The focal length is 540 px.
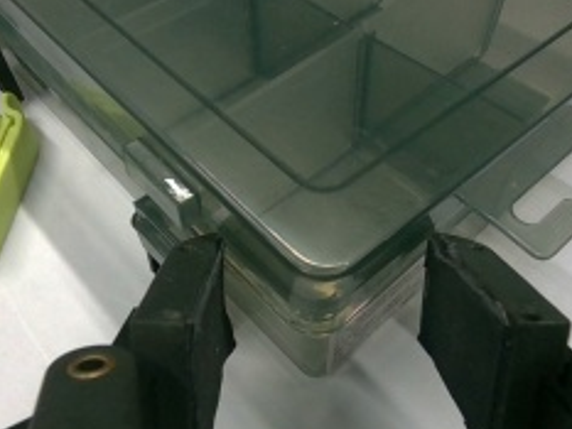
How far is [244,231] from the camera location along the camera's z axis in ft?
0.279

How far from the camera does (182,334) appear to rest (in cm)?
6.5

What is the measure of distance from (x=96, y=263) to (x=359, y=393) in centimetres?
7.9

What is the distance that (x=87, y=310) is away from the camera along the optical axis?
0.138 meters

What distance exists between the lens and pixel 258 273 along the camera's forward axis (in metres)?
0.087

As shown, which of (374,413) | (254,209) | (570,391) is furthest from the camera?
(374,413)

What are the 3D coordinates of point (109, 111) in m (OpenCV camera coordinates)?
(-0.034, -0.020, 0.103)

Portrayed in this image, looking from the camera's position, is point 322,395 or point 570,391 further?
point 322,395

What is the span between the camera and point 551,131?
0.378 ft

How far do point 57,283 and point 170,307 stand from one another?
0.088m

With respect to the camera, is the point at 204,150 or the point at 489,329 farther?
the point at 204,150

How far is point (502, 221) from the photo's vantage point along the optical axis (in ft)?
0.339

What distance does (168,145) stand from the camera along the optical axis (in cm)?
9.3

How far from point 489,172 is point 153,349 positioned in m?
0.066

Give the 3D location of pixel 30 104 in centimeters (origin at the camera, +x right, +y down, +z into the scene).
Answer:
(-9.0, -3.9, 18.9)

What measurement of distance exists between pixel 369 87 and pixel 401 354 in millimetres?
67

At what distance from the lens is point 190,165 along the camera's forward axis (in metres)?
0.090

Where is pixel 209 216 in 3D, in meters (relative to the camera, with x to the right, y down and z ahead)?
(-0.013, 0.001, 0.092)

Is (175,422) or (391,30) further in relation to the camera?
(391,30)

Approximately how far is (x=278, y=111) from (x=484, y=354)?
62mm

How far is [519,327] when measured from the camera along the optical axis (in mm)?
66

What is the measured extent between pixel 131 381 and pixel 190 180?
1.56 inches

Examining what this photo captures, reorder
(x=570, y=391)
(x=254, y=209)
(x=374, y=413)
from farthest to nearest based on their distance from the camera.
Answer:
1. (x=374, y=413)
2. (x=254, y=209)
3. (x=570, y=391)
